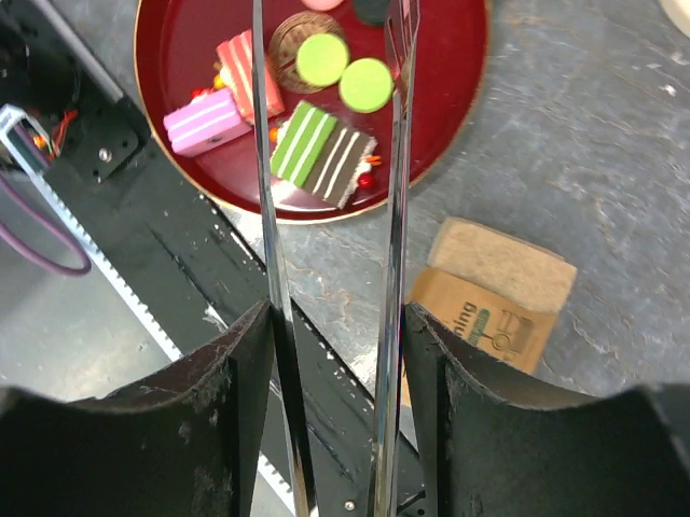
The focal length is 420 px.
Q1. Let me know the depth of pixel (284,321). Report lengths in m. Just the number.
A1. 0.138

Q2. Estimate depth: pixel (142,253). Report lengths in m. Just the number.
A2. 0.402

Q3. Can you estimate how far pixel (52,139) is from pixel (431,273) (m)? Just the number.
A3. 0.382

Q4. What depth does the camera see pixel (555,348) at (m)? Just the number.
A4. 0.358

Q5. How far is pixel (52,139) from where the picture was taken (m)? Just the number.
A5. 0.406

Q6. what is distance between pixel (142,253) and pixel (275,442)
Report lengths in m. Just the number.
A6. 0.218

